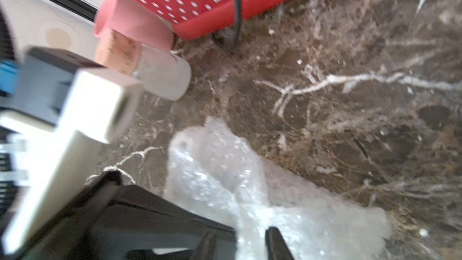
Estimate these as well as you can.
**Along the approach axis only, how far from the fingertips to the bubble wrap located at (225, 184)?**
Estimated 1.8 inches.

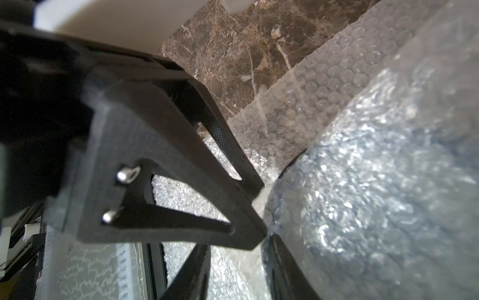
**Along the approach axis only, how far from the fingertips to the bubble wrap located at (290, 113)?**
Estimated 3.8 inches.

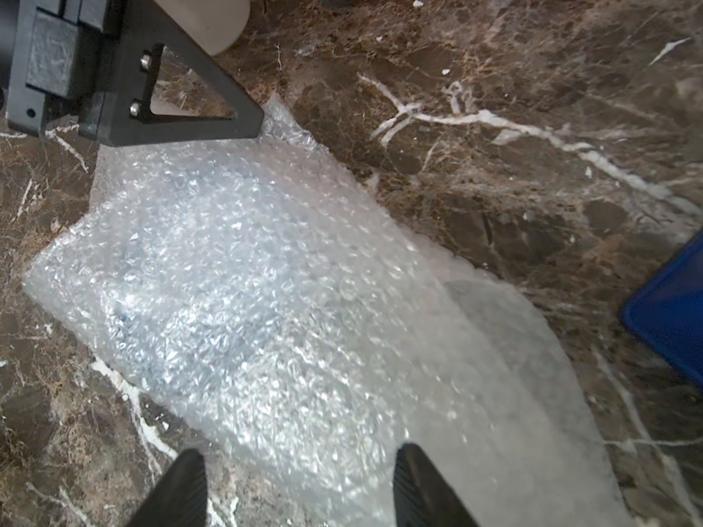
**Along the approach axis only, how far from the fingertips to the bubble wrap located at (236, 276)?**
Estimated 3.5 inches.

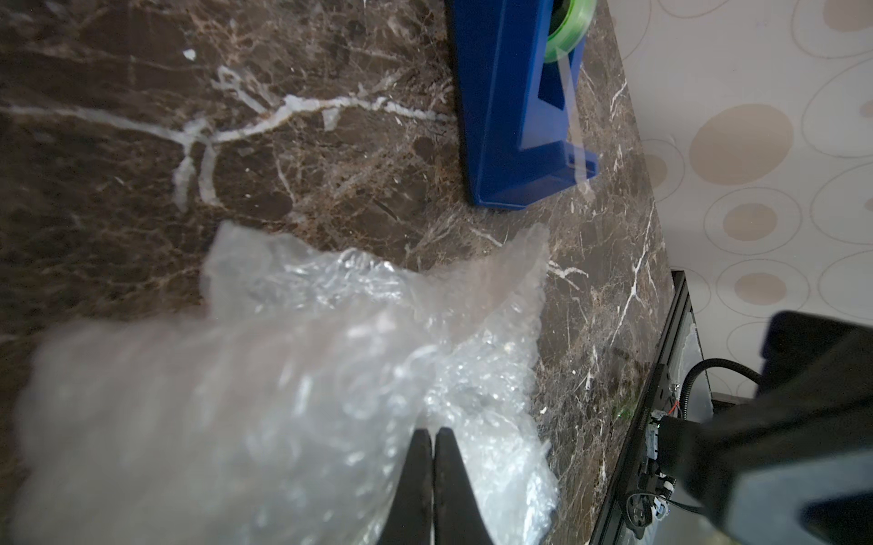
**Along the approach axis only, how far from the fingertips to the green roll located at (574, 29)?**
Estimated 5.8 inches.

